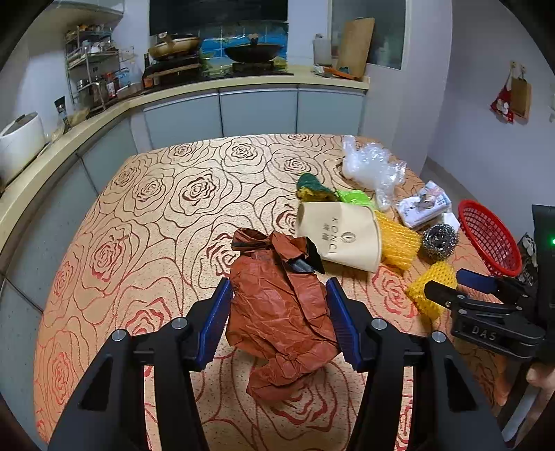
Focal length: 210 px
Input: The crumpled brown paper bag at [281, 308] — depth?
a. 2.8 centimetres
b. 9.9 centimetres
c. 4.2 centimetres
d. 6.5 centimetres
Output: b. 9.9 centimetres
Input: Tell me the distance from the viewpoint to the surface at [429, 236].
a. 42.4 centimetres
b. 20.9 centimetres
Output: b. 20.9 centimetres
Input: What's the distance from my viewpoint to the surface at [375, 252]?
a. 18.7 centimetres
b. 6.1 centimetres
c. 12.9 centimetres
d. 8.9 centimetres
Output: a. 18.7 centimetres
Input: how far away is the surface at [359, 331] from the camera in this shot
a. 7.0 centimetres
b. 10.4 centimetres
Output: a. 7.0 centimetres
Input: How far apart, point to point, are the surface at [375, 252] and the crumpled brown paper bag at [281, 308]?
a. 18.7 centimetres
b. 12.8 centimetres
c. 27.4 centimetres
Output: b. 12.8 centimetres
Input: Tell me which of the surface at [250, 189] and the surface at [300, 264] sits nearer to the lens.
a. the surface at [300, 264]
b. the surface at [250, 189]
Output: a. the surface at [300, 264]
